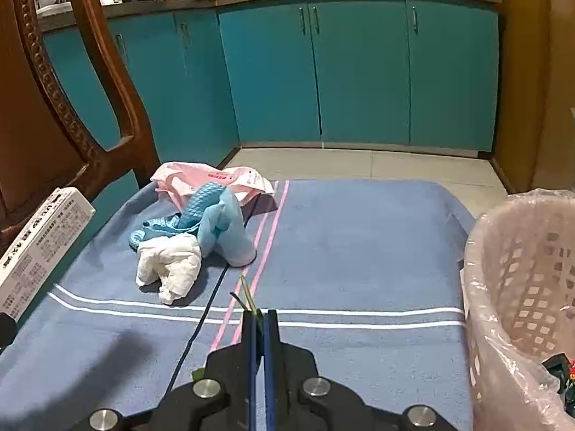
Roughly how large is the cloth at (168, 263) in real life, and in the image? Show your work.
Actual size ≈ 6.0 cm
Edges: (166, 304), (171, 236)
Size in pixels = √((171 - 166)² + (304 - 236)²) = 68 px
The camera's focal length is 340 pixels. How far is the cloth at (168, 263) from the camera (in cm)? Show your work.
Depth = focal length · actual size / size in pixels = 340 · 6.0 / 68 = 30.0 cm
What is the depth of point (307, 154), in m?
1.557
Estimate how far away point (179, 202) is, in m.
0.330
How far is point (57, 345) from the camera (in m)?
0.264
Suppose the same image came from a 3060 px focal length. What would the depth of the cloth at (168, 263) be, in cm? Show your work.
Depth = focal length · actual size / size in pixels = 3060 · 6.0 / 68 = 270.0 cm
